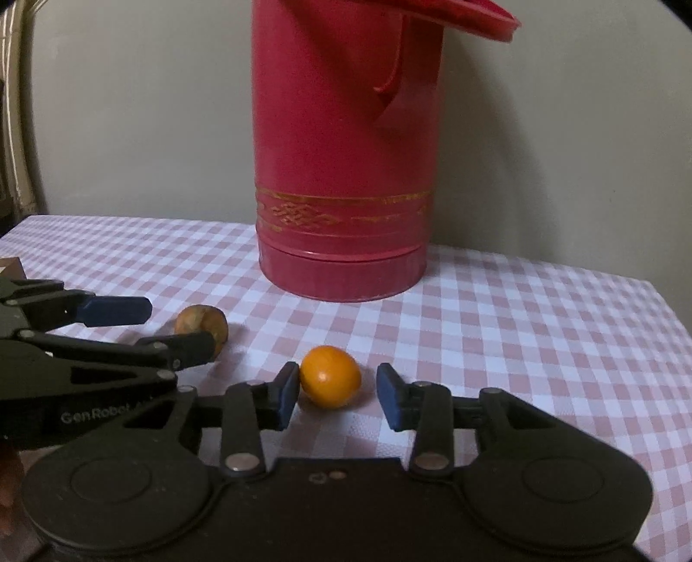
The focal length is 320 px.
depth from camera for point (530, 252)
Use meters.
0.33 meters

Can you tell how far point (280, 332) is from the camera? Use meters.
0.21 meters

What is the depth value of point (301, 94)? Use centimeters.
17 centimeters

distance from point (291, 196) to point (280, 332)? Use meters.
0.09 meters

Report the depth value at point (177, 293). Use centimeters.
25 centimeters

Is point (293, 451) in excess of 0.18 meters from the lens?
No

